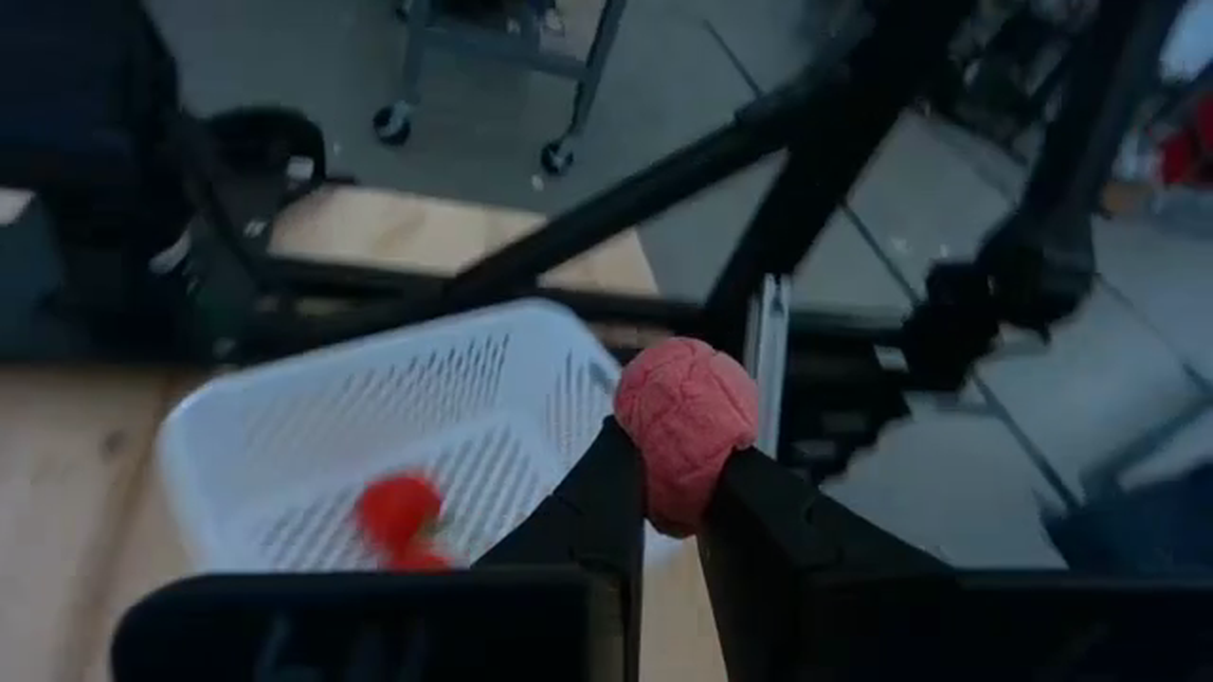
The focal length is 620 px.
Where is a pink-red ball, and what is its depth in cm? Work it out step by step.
Pixel: (685, 406)
Edges: (616, 394), (727, 463)
Apparent size = sqrt((727 - 616)**2 + (463 - 394)**2) = 131 px
Actual size ~ 1.9 cm
Depth = focal length * actual size / apparent size = 620 * 1.9 / 131 = 9.0 cm
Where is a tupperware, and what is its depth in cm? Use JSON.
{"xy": [285, 440], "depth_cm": 28.2}
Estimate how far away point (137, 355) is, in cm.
33.4
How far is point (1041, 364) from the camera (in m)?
2.252
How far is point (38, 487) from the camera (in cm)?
29.1
